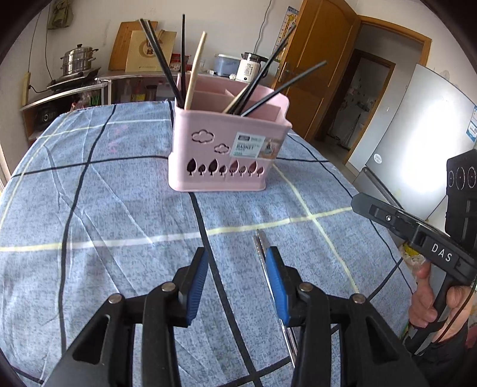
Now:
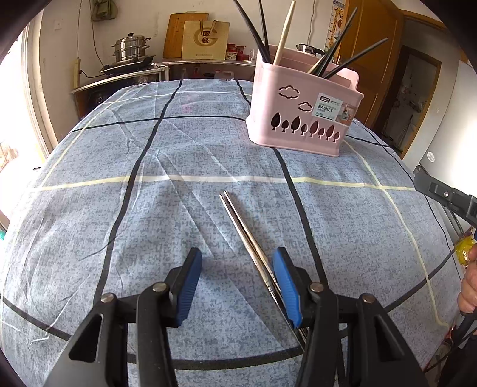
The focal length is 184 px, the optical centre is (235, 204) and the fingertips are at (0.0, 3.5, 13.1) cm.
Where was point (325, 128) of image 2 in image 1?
[246, 165]
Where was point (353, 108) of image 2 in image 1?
[278, 141]
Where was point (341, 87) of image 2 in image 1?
[263, 123]
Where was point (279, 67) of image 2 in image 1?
[190, 111]
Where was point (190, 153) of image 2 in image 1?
[109, 214]
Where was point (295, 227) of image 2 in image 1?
[208, 286]
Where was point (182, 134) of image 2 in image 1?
[105, 186]
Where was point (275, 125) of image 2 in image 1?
[192, 170]
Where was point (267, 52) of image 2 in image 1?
[180, 95]
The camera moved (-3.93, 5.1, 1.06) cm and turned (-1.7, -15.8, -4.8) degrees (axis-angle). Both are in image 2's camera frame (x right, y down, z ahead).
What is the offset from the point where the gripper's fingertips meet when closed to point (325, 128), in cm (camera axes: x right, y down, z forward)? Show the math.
In image 1: (246, 165)
Lens distortion: too large to triangulate
Estimated depth: about 21.6 cm
Right of the camera: about 12.3 cm
Down from the camera: about -10.6 cm
From the fingertips = (right, down, depth) - fingertips = (12.3, -10.6, 21.6) - (0.0, 3.5, 13.1) = (12.3, -14.1, 8.5) cm
Between the fingers? no
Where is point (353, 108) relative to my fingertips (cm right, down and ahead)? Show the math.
In image 1: (278, 141)
Lens distortion: too large to triangulate
Estimated depth: about 18.6 cm
Right of the camera: about 15.9 cm
Down from the camera: about -13.1 cm
From the fingertips = (right, down, depth) - fingertips = (15.9, -13.1, 18.6) - (0.0, 3.5, 13.1) = (15.9, -16.6, 5.5) cm
Between the fingers? no
